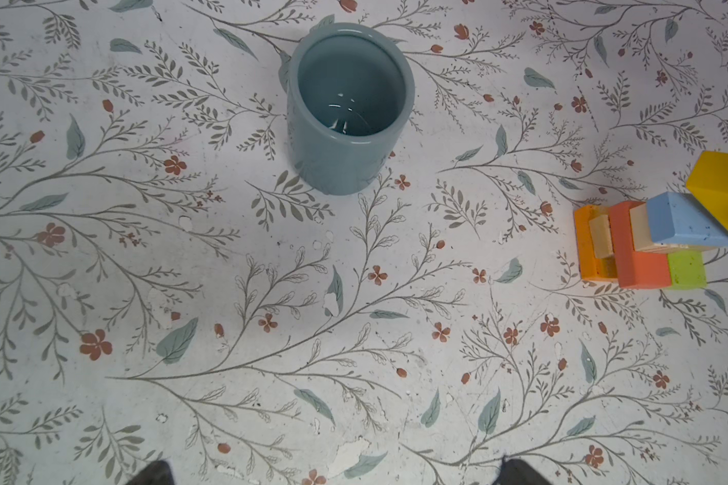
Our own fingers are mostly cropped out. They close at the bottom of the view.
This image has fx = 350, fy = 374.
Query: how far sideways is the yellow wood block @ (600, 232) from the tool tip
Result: Right: 20.9 centimetres
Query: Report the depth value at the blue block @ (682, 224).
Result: 22.3 centimetres
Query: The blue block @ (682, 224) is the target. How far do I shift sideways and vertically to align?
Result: Right: 22.4 centimetres; up: 2.0 centimetres
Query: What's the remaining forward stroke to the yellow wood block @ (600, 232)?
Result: 19.7 centimetres
